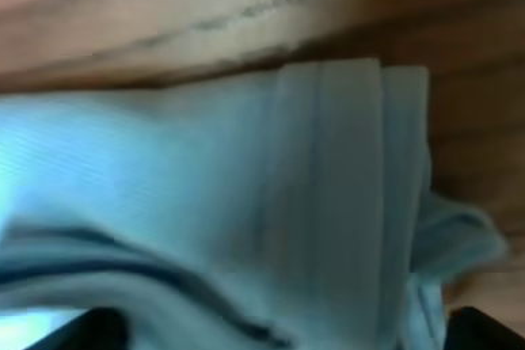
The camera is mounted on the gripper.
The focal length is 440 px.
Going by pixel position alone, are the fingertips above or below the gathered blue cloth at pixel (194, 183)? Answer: below
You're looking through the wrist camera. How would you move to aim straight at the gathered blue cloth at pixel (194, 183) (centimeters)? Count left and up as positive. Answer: 1.6, 3.6
